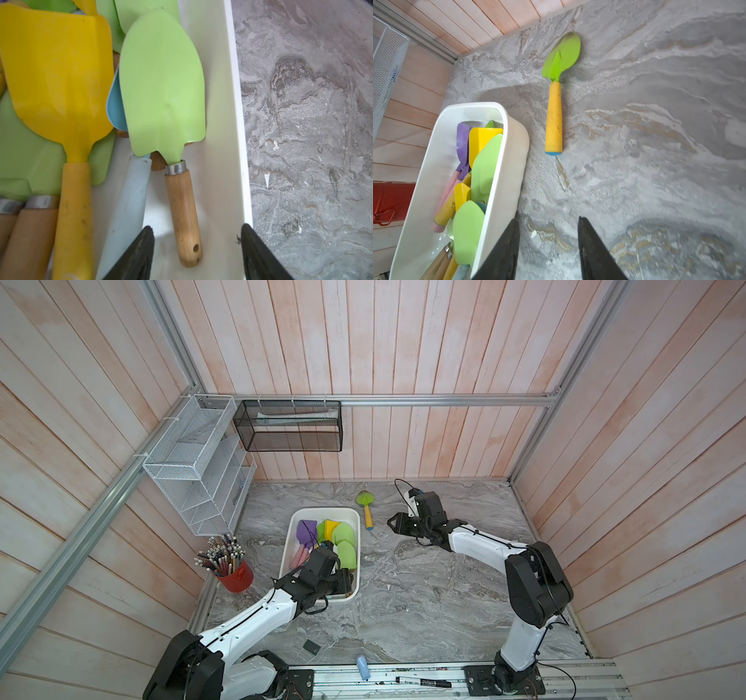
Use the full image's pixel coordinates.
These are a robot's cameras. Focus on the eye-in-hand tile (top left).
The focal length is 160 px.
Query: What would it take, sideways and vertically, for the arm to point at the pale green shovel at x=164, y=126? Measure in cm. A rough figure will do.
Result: 3cm left, then 4cm up
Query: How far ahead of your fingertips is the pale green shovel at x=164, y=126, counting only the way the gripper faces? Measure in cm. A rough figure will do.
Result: 6cm
